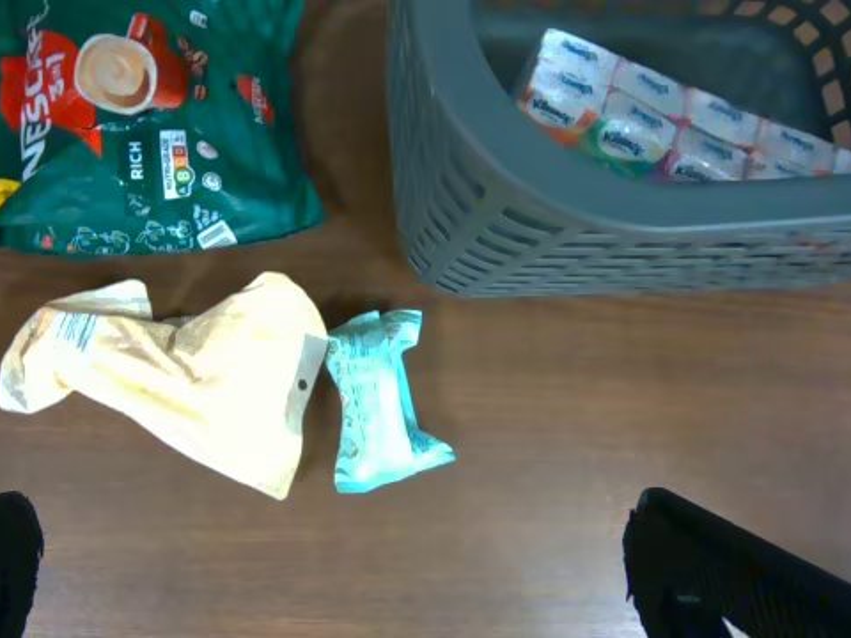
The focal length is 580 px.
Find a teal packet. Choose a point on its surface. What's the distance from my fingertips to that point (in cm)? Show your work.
Where the fingertips would meet: at (347, 523), depth: about 9.5 cm
Teal packet: at (389, 451), depth: about 37.7 cm
Ahead = object depth - fingertip depth = 37.7 - 9.5 = 28.2 cm
Right of the fingertips: about 2.4 cm
Down from the fingertips: about 5.2 cm
Distance = sqrt(ahead^2 + right^2 + down^2) = sqrt(28.2^2 + 2.4^2 + 5.2^2) = 28.8 cm
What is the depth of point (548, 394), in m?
0.437
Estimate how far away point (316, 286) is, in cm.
43.5
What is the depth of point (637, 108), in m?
0.370
